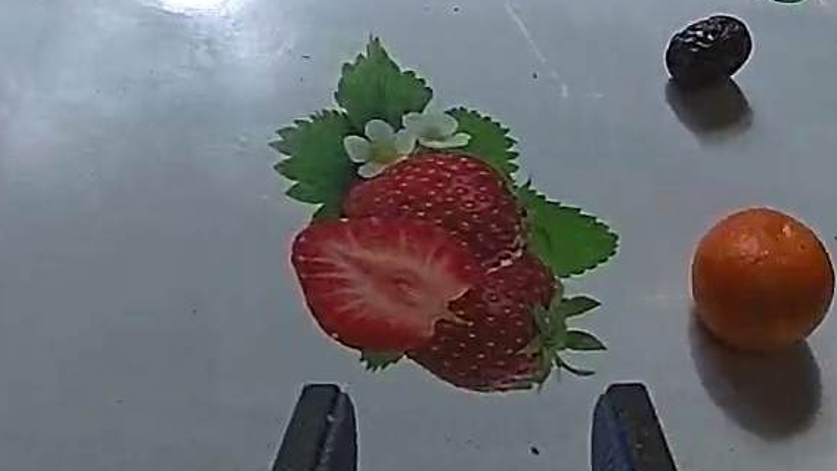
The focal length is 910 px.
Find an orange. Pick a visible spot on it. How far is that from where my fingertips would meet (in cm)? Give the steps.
Where the fingertips would meet: at (474, 408), depth ≈ 13.1 cm
Orange: at (762, 273), depth ≈ 18.4 cm
Ahead = object depth − fingertip depth = 18.4 − 13.1 = 5.3 cm
Right of the fingertips ≈ 6.1 cm
Down from the fingertips ≈ -1.3 cm
Total distance = √(ahead² + right² + down²) = √(5.3² + 6.1² + (-1.3)²) = 8.2 cm
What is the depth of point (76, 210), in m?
0.179
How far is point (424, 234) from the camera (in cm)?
19.8
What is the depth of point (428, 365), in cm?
17.9
